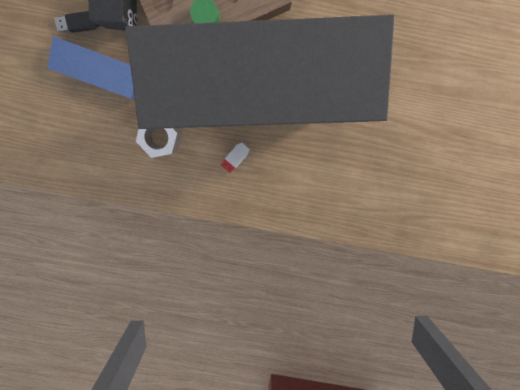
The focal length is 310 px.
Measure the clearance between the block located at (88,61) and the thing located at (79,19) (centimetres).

0.7

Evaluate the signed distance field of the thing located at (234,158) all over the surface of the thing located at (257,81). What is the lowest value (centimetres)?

2.3

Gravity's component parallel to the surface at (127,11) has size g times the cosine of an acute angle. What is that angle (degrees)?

0

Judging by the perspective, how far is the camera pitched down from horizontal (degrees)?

75

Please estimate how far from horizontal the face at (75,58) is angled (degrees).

0

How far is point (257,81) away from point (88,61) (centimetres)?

23.8

